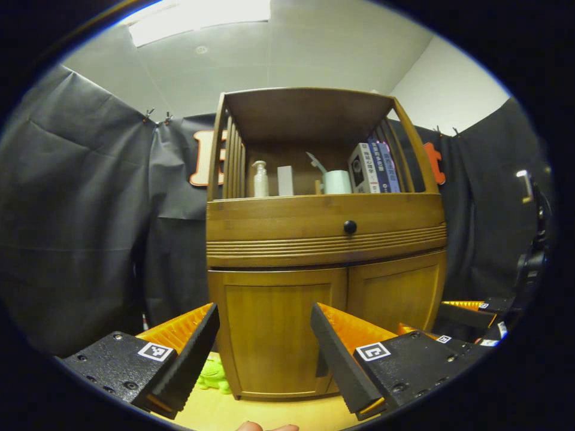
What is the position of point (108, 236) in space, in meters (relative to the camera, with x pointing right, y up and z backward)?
(-0.556, -0.074, -0.399)

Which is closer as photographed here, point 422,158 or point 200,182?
point 422,158

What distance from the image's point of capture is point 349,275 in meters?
0.330

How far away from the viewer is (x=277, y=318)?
31.9 cm

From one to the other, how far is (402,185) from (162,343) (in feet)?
2.159

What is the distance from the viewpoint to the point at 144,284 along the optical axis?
1.702 feet

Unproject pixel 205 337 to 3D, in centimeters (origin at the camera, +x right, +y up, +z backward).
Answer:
(-5.1, -9.1, -9.2)

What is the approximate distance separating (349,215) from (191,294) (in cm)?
66.0

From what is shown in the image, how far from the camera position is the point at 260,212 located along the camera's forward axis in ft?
1.137

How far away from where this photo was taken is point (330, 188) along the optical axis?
504 millimetres

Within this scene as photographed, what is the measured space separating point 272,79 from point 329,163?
3.808ft

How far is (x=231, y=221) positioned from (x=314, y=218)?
15.2 centimetres

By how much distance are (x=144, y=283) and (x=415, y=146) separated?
1019 millimetres

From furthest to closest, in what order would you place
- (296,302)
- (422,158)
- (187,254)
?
1. (187,254)
2. (422,158)
3. (296,302)

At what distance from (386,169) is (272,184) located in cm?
42.5

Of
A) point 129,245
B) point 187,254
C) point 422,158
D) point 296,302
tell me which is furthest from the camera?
point 187,254

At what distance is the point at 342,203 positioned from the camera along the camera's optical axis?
13.73 inches

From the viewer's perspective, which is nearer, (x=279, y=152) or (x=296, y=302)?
(x=296, y=302)

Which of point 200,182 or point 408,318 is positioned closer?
point 408,318

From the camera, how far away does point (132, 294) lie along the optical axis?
1.484 feet

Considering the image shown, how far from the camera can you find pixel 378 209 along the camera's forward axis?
0.349m

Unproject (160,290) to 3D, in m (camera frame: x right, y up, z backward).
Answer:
(-0.471, -0.324, -0.555)

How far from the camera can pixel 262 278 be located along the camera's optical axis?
1.072 feet
